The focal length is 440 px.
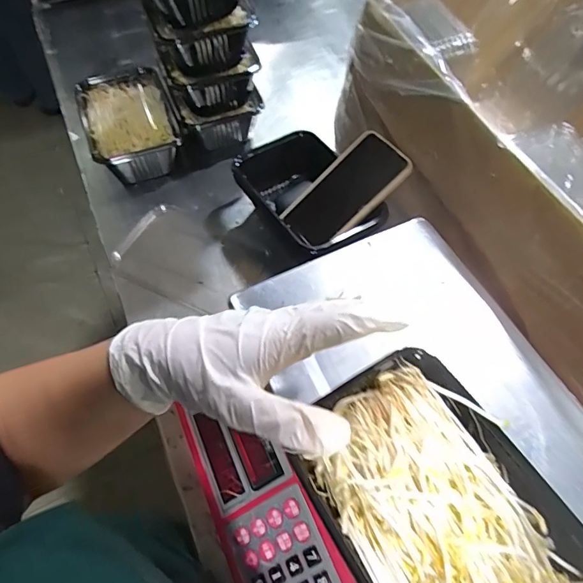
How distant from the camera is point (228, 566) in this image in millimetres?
378

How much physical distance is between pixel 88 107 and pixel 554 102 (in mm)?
708

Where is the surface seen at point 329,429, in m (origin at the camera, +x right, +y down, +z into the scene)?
(0.018, 0.067, 0.212)

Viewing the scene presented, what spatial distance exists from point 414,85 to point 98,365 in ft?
1.310

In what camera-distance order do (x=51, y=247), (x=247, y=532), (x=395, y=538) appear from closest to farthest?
1. (x=395, y=538)
2. (x=247, y=532)
3. (x=51, y=247)

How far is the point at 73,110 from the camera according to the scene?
28.67 inches

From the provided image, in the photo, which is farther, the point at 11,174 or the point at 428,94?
the point at 11,174

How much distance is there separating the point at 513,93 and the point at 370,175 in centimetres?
38.1

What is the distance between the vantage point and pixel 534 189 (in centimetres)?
36.5

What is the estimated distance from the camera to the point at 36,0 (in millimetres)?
885

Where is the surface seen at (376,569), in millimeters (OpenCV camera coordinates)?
(49, 160, 252)

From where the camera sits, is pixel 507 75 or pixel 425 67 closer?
pixel 425 67

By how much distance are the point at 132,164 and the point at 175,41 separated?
16.4cm

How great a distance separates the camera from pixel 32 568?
7.29 inches

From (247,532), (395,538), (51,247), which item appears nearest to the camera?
(395,538)

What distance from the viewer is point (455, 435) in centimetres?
27.7

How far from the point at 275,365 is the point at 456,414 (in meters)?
0.141

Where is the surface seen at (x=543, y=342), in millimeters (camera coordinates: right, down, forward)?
(234, 48, 407)

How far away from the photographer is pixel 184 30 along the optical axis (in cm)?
49.4

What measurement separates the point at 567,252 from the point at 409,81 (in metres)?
0.240

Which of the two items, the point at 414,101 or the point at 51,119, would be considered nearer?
the point at 414,101

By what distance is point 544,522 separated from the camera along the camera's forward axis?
0.851ft

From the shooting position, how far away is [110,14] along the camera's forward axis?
0.932 meters
